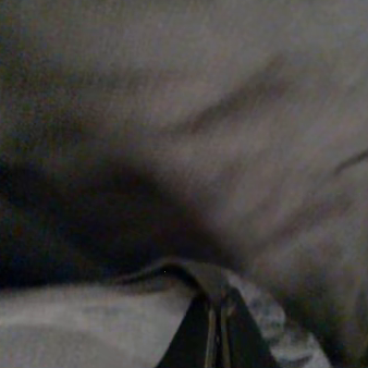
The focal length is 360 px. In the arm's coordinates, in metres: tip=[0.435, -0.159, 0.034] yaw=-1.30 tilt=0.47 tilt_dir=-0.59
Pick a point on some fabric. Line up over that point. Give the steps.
Fabric: at (200, 147)
Going straight down, the gripper lands at: (177, 248)
Error right in the picture ~ 0.009 m
Error up in the picture ~ 0.039 m
Picture right, in the arm's axes = (cos(yaw), sin(yaw)) = (cos(-1.30), sin(-1.30)) = (0.267, -0.964)
Picture up, in the arm's axes = (-sin(yaw), cos(yaw)) = (0.964, 0.267)
Move = error right * picture right + error up * picture up = 0.009 * (0.267, -0.964) + 0.039 * (0.964, 0.267) = (0.040, 0.002) m
Target = tip + move = (0.435, -0.159) + (0.040, 0.002) = (0.475, -0.157) m
Distance to move = sqrt(0.040**2 + 0.002**2) = 0.040 m
Lined up before the move (within 0.02 m)? 0.040 >= 0.02, so no
